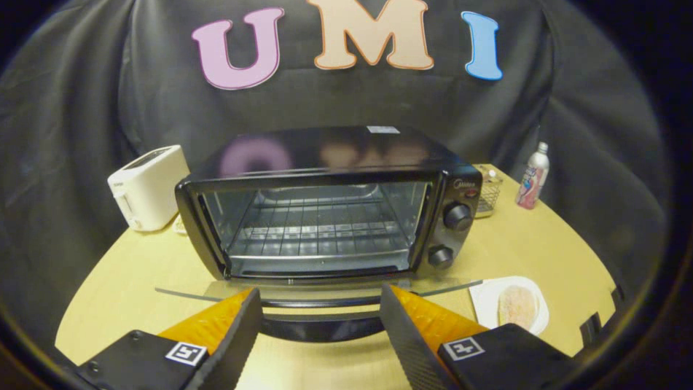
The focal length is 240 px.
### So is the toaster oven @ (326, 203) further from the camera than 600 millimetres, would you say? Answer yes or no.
no

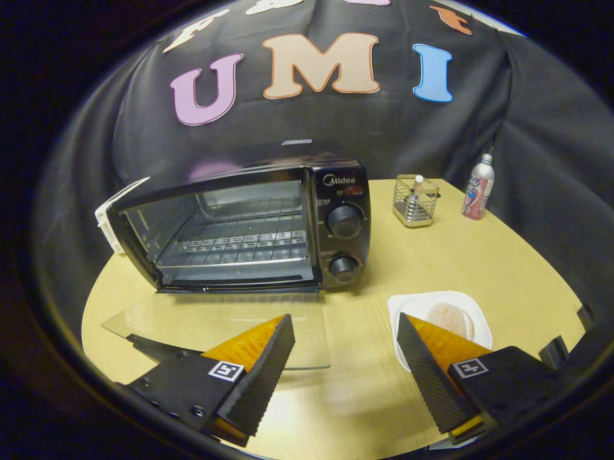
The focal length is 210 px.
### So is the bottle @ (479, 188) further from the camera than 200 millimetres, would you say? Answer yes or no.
yes

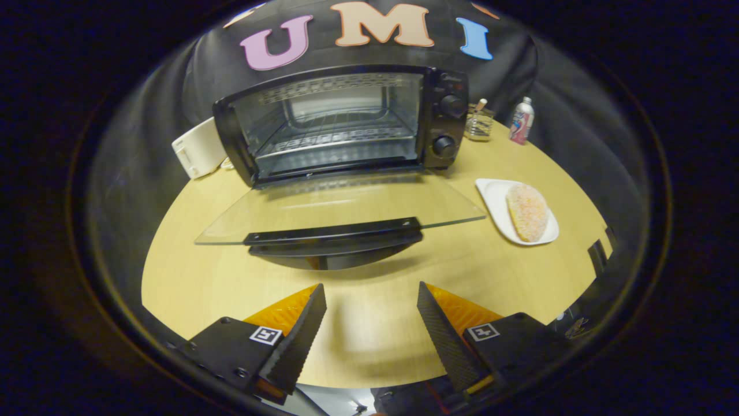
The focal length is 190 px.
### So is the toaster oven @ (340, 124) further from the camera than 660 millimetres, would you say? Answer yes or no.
no

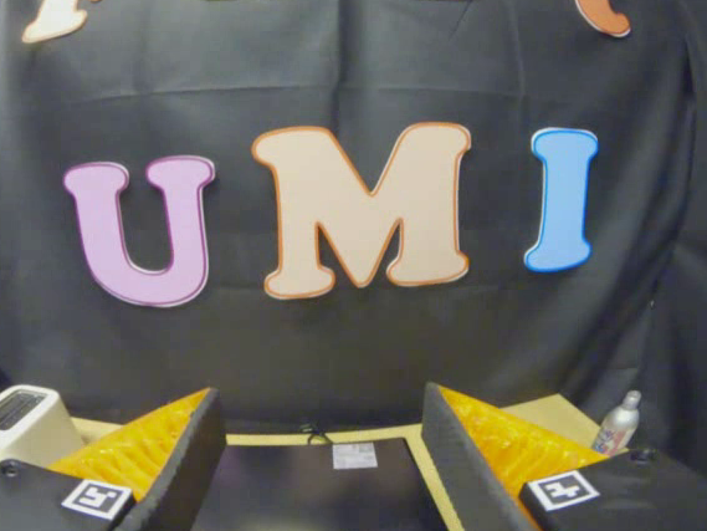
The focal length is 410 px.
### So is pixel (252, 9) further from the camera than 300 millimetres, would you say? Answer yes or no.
yes

